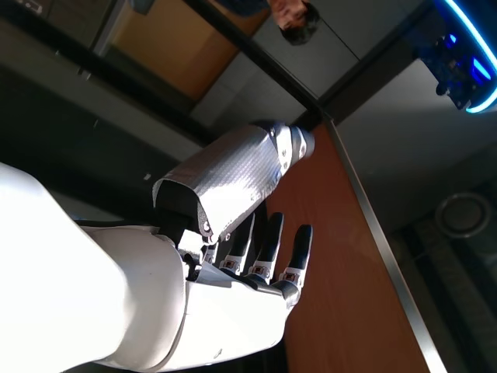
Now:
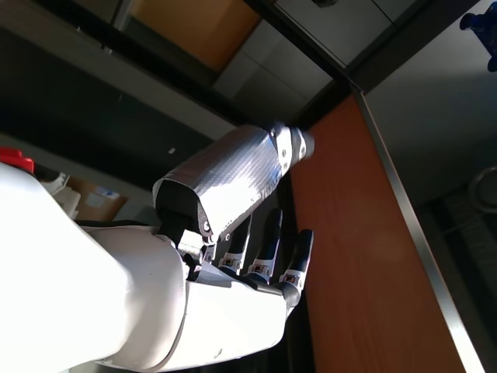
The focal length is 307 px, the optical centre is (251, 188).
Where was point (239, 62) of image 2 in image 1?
[216, 92]
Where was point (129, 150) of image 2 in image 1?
[102, 175]
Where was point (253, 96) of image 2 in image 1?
[230, 125]
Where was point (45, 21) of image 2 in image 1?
[21, 45]
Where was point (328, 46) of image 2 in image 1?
[301, 79]
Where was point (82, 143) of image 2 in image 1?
[53, 167]
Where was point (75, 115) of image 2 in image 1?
[47, 139]
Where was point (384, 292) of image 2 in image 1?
[357, 312]
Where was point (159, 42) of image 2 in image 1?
[138, 70]
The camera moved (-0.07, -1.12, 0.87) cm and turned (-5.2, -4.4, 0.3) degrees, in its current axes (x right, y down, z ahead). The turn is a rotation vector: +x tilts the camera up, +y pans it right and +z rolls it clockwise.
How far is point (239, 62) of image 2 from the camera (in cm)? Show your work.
In image 1: (216, 92)
Lens distortion: small
With the camera's turn undone = (216, 92) rotated by (5.2, 4.4, -0.3) degrees = (238, 61)
Disparity in x = 238 - 239 = -1 px, too small to triangulate
Depth by eye: about 247.9 cm
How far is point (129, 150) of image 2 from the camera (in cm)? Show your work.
In image 1: (102, 175)
Lens distortion: small
With the camera's turn undone = (102, 175) rotated by (5.2, 4.4, -0.3) degrees = (129, 148)
Disparity in y = 148 - 150 = -2 px, too small to triangulate
Depth by eye: about 294.0 cm
